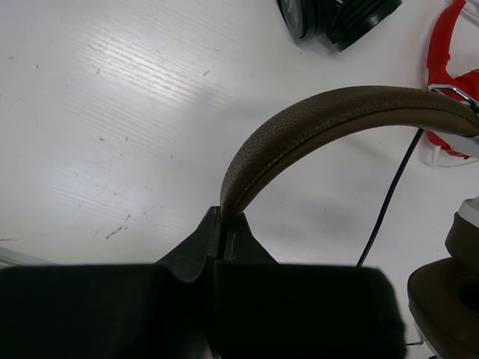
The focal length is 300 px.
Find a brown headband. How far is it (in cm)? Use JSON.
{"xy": [331, 115], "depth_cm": 10.1}
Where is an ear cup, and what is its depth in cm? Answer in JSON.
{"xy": [443, 288], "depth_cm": 15.3}
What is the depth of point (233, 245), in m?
0.10
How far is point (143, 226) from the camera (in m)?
0.34
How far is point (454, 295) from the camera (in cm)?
14.8
